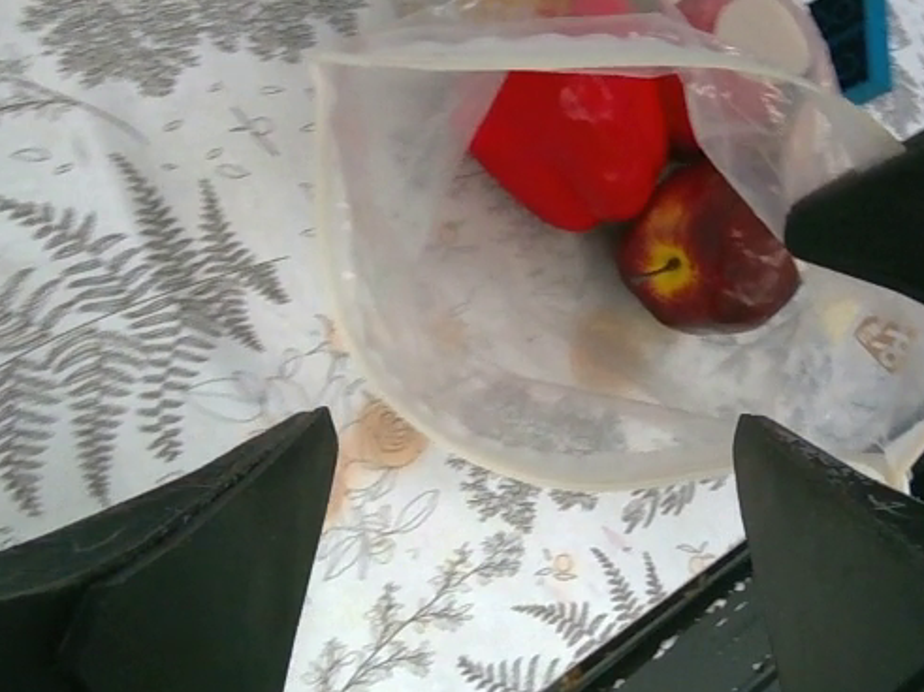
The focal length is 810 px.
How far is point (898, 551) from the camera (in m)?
0.082
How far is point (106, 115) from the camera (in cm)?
25.9
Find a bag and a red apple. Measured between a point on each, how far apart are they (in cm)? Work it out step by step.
Bag: at (512, 350), depth ≈ 33.0 cm
Red apple: at (706, 267), depth ≈ 32.1 cm
Difference across the image ≈ 8.4 cm
Depth difference = 33.0 - 32.1 = 0.9 cm
Straight-line distance = √(difference across the image² + depth difference²) = √(8.4² + 0.9²) = 8.4 cm
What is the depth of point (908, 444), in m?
0.455
